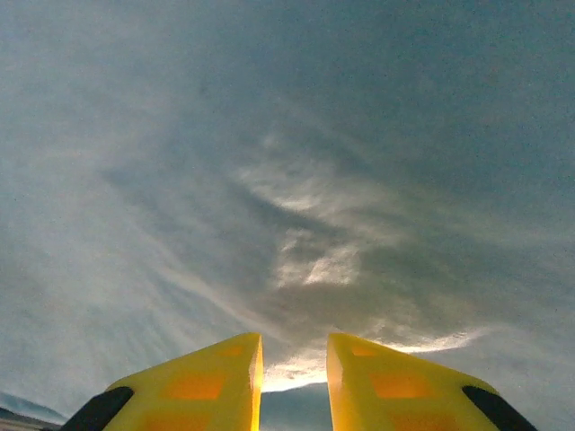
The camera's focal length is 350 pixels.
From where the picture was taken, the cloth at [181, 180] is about 11.5 centimetres away.
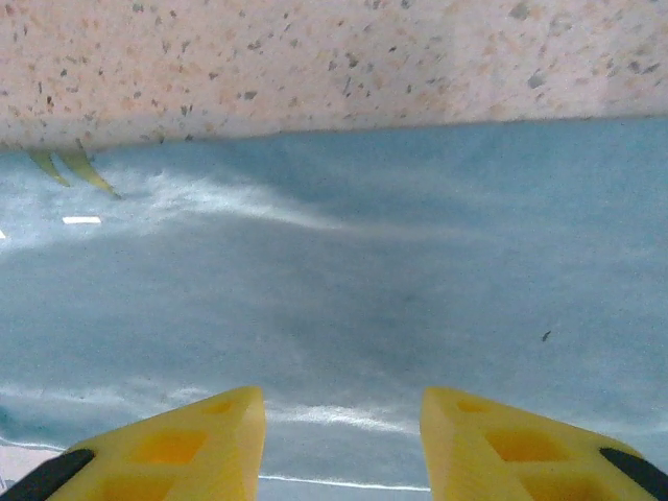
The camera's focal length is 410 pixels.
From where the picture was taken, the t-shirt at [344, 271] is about 13.5 centimetres away.
